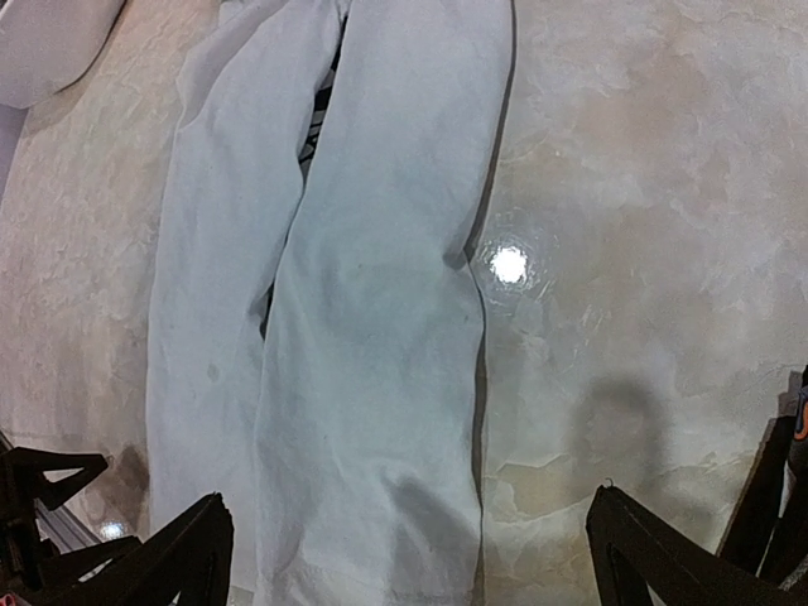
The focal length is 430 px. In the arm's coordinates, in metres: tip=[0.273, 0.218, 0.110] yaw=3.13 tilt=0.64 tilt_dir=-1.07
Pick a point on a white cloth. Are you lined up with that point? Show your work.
White cloth: at (330, 429)
Spot straight below the gripper: (486, 440)
Gap right in the image ≈ -0.079 m
Gap up in the image ≈ 0.002 m
Image right, in the arm's axes = (cos(yaw), sin(yaw)) = (cos(3.13), sin(3.13)) = (-1.000, 0.012)
Image up, in the arm's axes = (-sin(yaw), cos(yaw)) = (-0.012, -1.000)
Move = gap right * image right + gap up * image up = -0.079 * (-1.000, 0.012) + 0.002 * (-0.012, -1.000) = (0.079, -0.003) m
New position = tip + move = (0.273, 0.218) + (0.079, -0.003) = (0.352, 0.215) m
Length of the move = sqrt(0.079^2 + (-0.003)^2) = 0.079 m
Lined up (within 0.02 m)? 0.079 >= 0.02, so no
